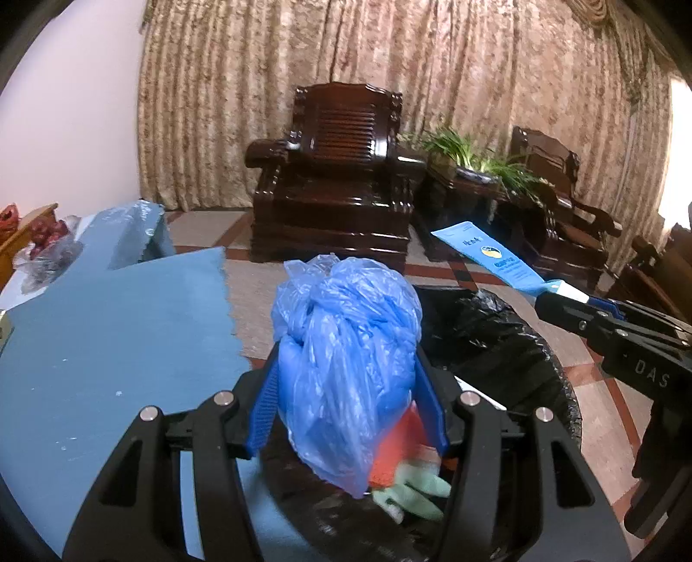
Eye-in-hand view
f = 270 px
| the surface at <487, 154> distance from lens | 1.45 m. |
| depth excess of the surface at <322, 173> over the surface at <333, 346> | 1.54 m. |
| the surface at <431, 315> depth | 0.36 m. |
